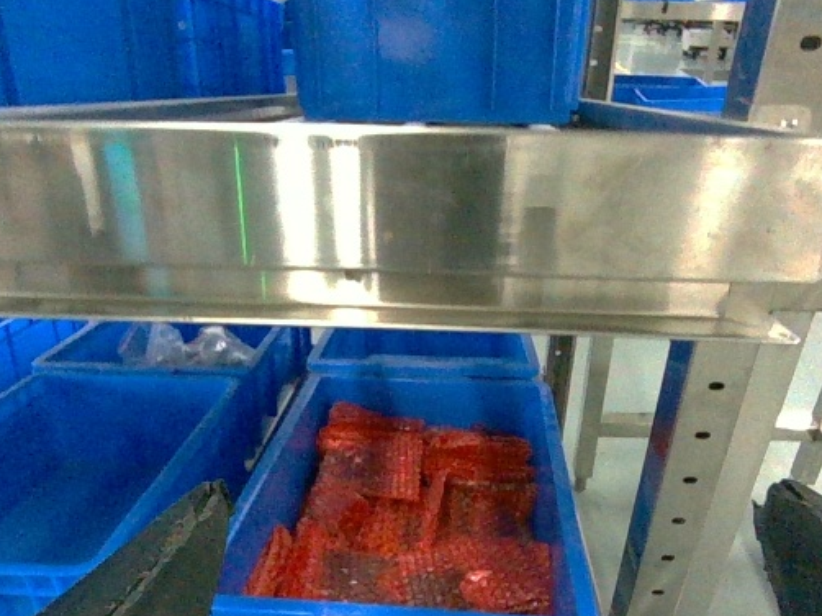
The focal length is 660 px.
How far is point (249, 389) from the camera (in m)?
0.988
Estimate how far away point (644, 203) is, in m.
0.301
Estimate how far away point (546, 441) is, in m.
0.814
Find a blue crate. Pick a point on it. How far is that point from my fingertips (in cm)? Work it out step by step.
Where the fingertips would meet: at (486, 500), depth ≈ 10.1 cm
Blue crate: at (421, 362), depth ≈ 99.8 cm
Forward = object depth − fingertip depth = 99.8 − 10.1 = 89.7 cm
Right of the fingertips ≈ -1.8 cm
Down from the fingertips ≈ -0.6 cm
Total distance = √(forward² + right² + down²) = √(89.7² + (-1.8)² + (-0.6)²) = 89.7 cm
